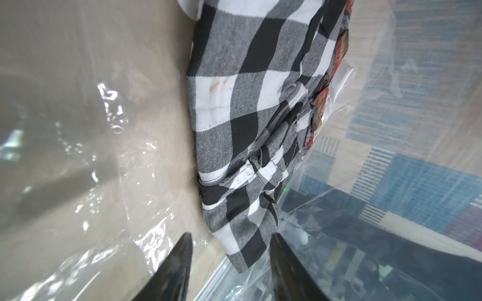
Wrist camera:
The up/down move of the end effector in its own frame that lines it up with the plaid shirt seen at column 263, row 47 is 9.3 cm up.
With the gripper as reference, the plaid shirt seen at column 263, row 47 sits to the right.
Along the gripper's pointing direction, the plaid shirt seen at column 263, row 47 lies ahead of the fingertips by 8.4 cm.
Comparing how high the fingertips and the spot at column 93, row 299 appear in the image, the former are higher.
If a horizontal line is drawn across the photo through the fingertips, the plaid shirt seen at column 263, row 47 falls above it.
